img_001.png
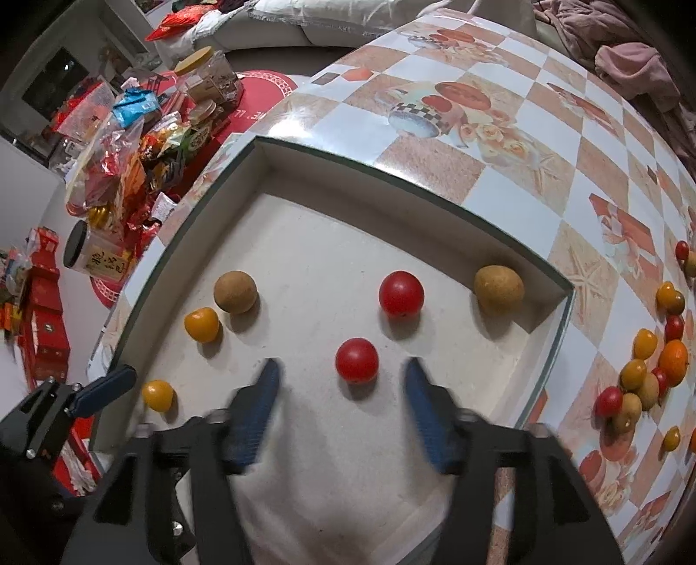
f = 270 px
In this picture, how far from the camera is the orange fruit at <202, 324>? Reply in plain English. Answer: Roughly 5.4 inches.
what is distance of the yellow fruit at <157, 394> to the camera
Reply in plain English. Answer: Close to 5.1 inches.
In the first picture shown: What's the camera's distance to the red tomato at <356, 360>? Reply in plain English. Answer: It's 4.5 inches away.
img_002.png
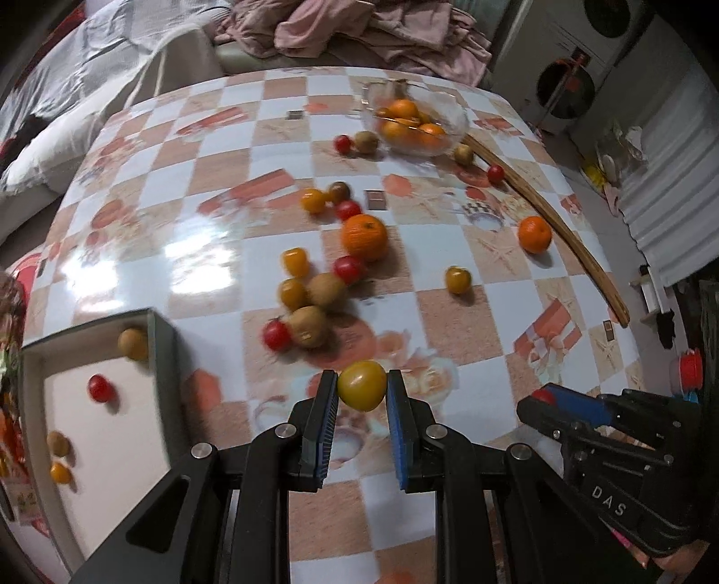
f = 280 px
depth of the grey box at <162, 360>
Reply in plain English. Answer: 5.7 inches from the camera.
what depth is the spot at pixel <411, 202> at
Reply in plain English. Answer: Somewhere near 9.7 inches.
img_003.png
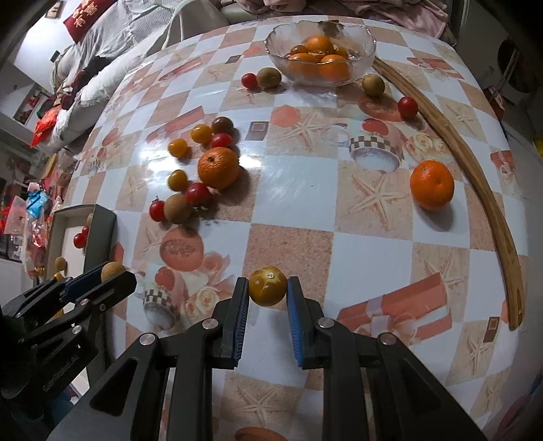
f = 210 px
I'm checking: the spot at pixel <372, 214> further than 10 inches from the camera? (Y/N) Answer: N
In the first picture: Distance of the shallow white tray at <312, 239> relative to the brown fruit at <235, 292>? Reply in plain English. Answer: Around 2.2 inches.
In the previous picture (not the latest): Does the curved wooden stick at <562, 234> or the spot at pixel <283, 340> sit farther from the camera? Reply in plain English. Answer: The curved wooden stick at <562, 234>.
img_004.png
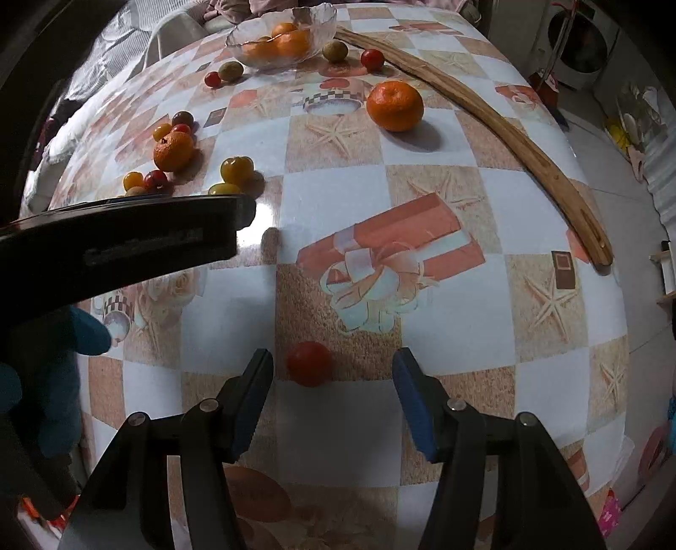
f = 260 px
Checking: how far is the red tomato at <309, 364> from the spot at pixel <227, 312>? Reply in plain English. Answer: My estimate is 2.4 inches.
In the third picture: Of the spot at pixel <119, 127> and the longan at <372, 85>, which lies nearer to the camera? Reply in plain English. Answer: The longan at <372, 85> is closer to the camera.
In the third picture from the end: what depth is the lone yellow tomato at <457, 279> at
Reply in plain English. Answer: It's roughly 8.0 inches from the lens.
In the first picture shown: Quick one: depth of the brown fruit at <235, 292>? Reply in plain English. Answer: 5.3 inches, roughly.
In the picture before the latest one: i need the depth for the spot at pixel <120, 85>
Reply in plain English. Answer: Estimated at 13.6 inches.
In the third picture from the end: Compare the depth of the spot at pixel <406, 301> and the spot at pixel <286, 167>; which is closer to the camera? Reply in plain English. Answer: The spot at pixel <406, 301> is closer to the camera.
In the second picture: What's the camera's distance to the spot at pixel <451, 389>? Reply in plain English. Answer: Close to 7.4 inches.
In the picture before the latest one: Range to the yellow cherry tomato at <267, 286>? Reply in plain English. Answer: The depth is 4.2 inches.
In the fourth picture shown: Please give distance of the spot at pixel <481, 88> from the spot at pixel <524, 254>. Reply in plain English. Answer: approx 6.7 inches
